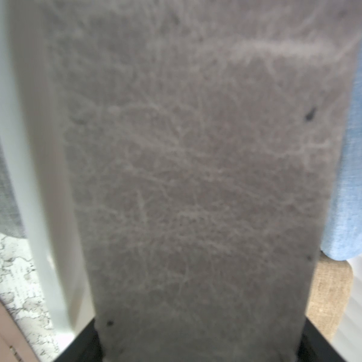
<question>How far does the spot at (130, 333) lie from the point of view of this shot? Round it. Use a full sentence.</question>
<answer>As far as I can tell, the spot at (130, 333) is 6 cm from the camera.</answer>
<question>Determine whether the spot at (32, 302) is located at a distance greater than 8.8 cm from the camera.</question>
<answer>yes</answer>
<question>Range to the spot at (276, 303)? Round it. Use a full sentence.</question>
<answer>The image puts the spot at (276, 303) at a depth of 6 cm.</answer>
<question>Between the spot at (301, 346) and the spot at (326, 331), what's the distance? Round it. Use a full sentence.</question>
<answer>The spot at (301, 346) and the spot at (326, 331) are 18 cm apart.</answer>
